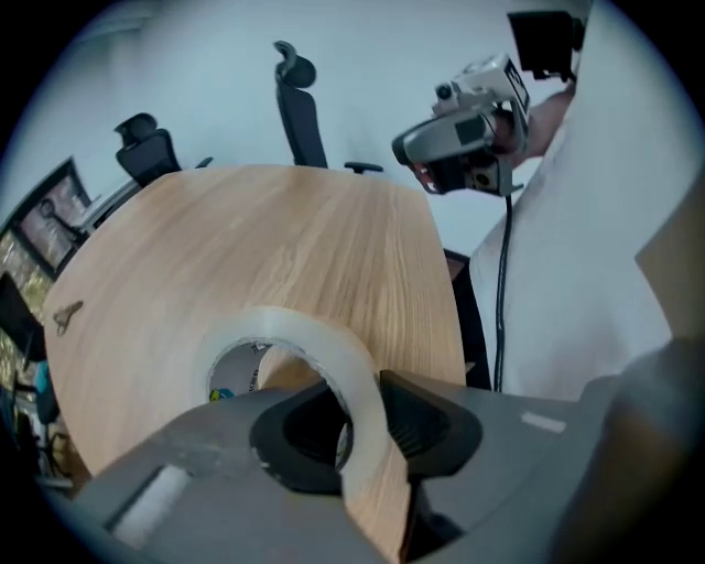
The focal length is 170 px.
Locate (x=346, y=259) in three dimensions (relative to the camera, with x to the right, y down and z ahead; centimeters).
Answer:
(-1.3, -3.2, 20.2)

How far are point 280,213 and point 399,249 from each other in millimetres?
199

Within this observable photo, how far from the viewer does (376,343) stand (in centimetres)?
14.7

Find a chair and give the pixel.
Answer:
(300, 111)

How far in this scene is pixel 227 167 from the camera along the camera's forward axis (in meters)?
0.377

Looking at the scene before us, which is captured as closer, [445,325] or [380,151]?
[445,325]

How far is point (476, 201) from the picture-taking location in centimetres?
99.6

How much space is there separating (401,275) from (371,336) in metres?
0.088

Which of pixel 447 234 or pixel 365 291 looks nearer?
pixel 365 291

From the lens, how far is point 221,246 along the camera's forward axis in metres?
0.187

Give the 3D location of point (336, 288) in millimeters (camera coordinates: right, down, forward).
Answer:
(-22, 3, 175)

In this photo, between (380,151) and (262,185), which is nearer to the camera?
(262,185)

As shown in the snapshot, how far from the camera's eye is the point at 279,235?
0.214 metres

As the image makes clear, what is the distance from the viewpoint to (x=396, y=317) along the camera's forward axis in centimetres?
16.5

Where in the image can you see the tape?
(332,342)

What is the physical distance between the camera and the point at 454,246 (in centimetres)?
135.8

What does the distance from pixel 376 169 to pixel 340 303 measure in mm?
1098

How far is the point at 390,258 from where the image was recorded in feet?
0.708

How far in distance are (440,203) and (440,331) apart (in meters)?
1.291
